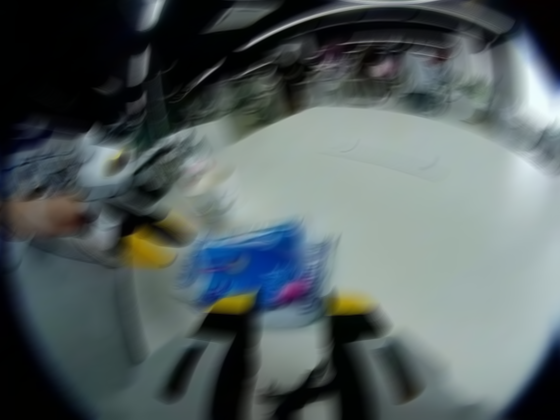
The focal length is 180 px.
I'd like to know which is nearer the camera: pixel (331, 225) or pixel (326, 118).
pixel (331, 225)
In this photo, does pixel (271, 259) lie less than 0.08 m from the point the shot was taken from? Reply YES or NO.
NO.
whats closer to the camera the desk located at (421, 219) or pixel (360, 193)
desk located at (421, 219)
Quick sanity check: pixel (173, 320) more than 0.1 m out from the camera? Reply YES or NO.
YES.
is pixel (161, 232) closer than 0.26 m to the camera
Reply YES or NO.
YES.
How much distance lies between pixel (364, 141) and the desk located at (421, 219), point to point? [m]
0.302
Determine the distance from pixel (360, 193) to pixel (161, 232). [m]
0.301
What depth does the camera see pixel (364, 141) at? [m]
0.443
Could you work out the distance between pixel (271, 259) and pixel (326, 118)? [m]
0.680
